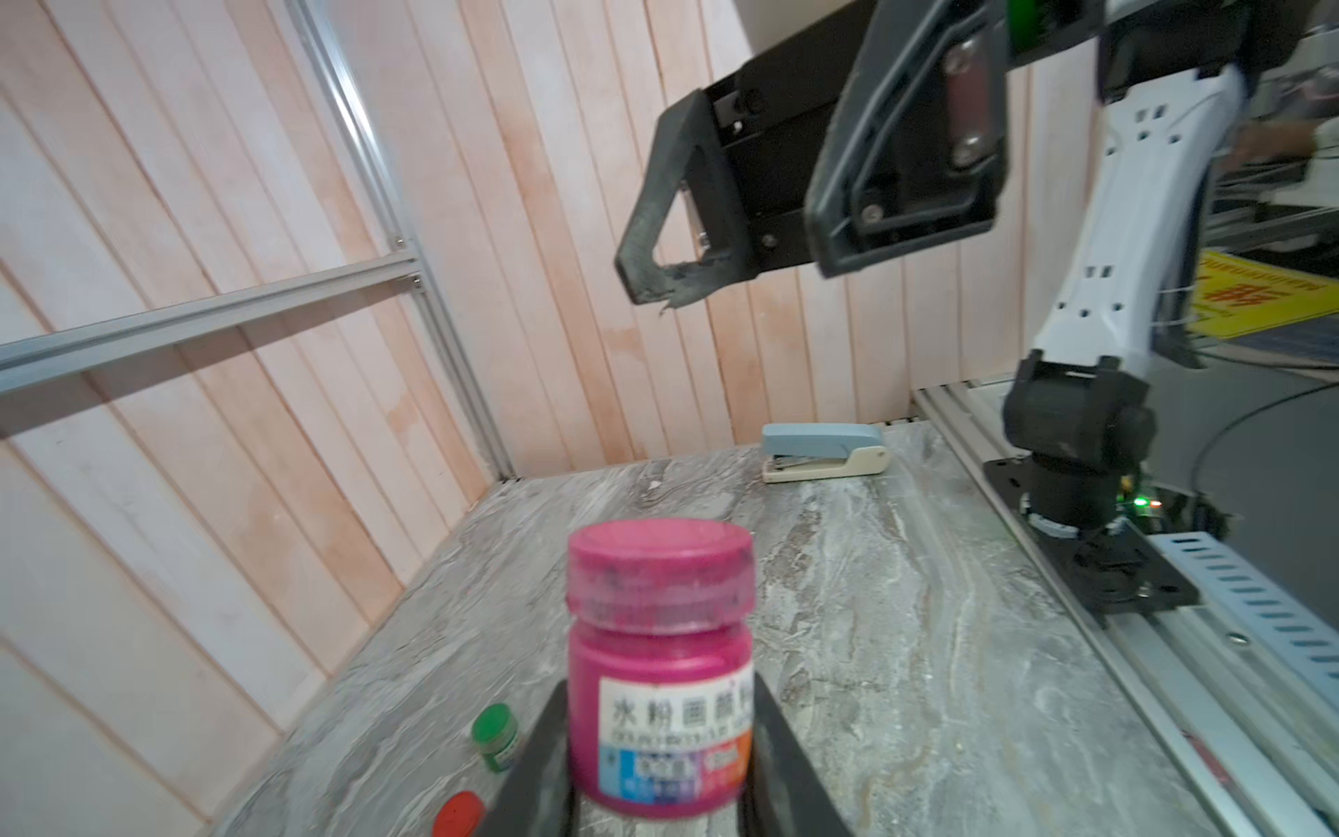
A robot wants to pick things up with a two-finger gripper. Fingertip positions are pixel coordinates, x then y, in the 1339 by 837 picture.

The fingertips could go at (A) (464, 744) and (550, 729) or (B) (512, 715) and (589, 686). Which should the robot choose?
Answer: A

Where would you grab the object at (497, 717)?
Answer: [[474, 774], [531, 719]]

